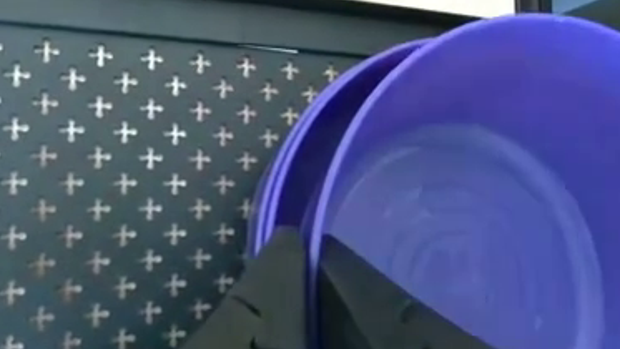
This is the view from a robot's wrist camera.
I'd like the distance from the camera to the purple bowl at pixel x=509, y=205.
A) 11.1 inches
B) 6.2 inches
B
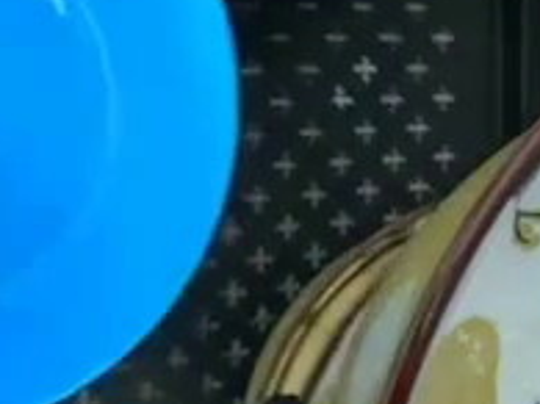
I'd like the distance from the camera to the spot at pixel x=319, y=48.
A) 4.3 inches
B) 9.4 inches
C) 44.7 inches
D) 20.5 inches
B
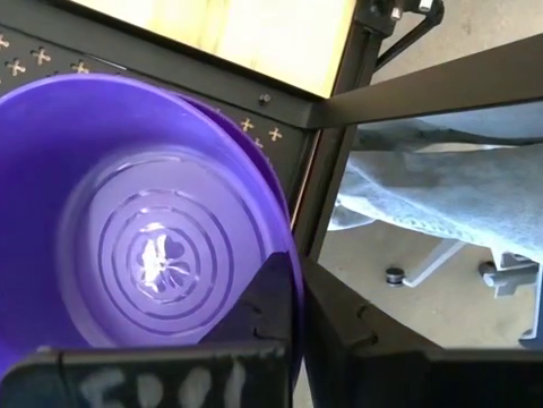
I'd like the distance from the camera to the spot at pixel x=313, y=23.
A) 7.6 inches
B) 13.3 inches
A
